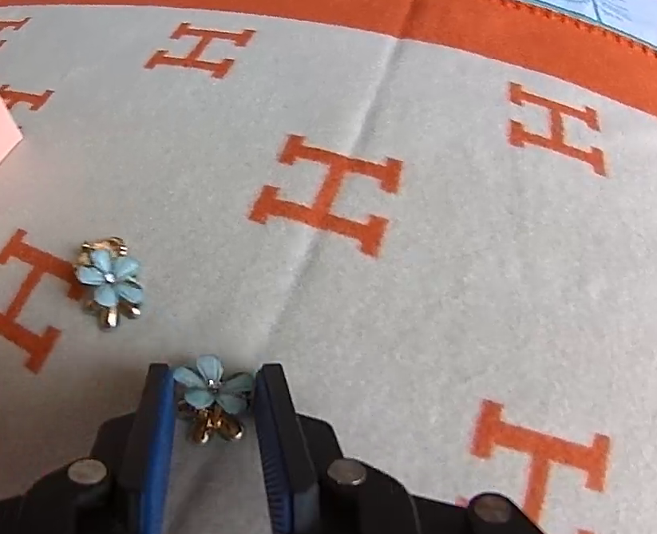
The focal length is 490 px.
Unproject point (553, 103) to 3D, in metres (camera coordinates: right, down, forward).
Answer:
(0.108, -0.072, 0.201)

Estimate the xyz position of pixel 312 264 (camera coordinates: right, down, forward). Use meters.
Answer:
(-0.005, -0.001, 0.153)

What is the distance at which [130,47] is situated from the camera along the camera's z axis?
8.84 inches

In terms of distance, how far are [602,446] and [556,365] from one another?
0.097ft

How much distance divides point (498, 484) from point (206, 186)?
0.449 feet

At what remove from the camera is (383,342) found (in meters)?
0.140

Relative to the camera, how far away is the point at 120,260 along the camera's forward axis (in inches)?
5.66

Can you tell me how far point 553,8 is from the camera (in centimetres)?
25.8

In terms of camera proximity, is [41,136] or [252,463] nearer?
[252,463]

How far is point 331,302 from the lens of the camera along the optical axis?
0.480ft

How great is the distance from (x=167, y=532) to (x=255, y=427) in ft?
0.122

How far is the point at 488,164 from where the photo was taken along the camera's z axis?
0.584 ft

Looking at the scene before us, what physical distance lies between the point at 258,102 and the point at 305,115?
22 millimetres

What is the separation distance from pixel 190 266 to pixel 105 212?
0.043 meters

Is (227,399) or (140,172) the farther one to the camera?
(140,172)

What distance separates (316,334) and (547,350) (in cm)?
7.2

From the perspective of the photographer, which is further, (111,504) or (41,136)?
(41,136)

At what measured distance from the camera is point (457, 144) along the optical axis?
183 millimetres

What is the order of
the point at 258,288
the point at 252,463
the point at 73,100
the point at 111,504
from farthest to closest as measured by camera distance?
the point at 73,100
the point at 258,288
the point at 252,463
the point at 111,504

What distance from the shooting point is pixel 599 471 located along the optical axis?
4.65 inches

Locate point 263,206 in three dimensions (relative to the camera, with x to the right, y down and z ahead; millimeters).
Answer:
(-22, -21, 165)

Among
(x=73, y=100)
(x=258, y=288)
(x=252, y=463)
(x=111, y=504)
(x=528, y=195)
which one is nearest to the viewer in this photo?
(x=111, y=504)

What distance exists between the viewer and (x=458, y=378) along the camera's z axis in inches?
5.28
